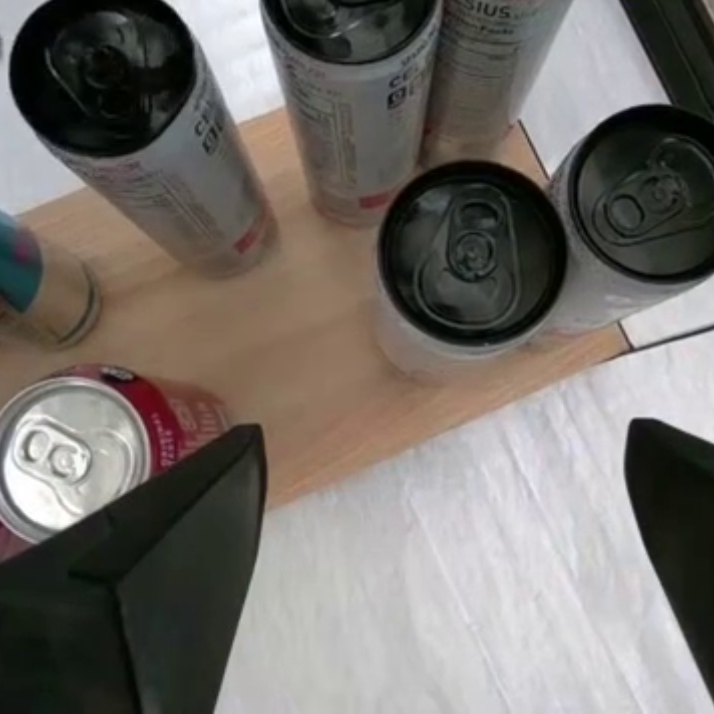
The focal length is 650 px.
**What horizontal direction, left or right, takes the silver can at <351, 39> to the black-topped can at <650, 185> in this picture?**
Right.

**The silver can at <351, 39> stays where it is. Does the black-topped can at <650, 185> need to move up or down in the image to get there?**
Up.

